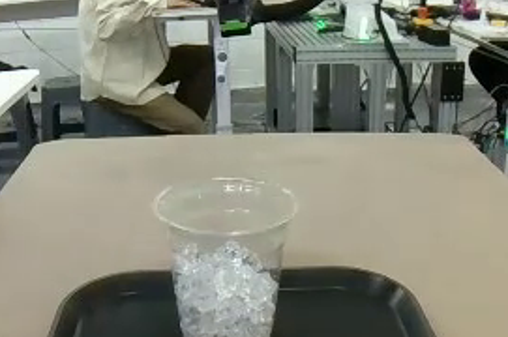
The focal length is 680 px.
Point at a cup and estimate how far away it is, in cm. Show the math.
Pixel: (237, 240)
Edge pixels: (175, 283), (282, 259)
Size in the image = √((282 - 175)² + (283 - 259)²) = 110 px
Physical size ≈ 6.9 cm
Distance from the camera = focal length · physical size / size in the image = 680 · 6.9 / 110 = 42.7 cm
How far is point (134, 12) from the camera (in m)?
2.201
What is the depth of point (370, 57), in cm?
221.4
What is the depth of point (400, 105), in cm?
243.3
